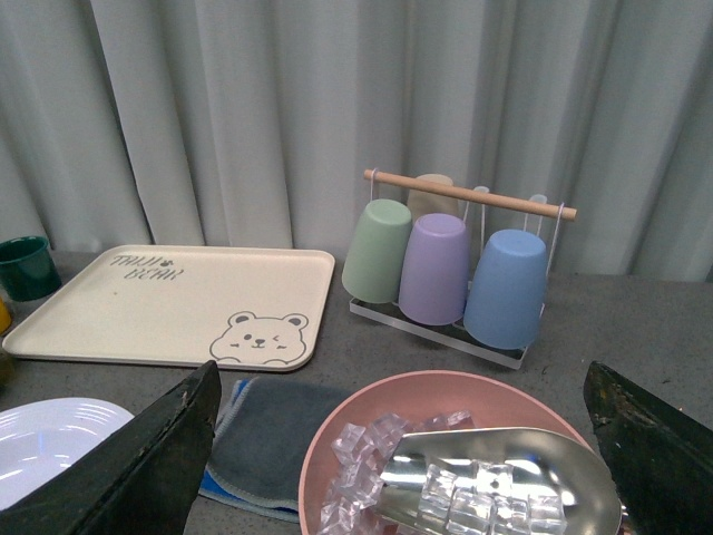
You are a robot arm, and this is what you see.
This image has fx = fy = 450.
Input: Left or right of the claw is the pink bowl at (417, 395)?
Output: right
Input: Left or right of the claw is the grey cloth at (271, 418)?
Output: left
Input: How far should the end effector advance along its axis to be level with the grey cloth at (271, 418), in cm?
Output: 22.2 cm
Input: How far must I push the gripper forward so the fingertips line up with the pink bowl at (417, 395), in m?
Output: 0.186 m
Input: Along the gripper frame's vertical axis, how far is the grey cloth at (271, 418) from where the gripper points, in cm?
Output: down 26.4 cm
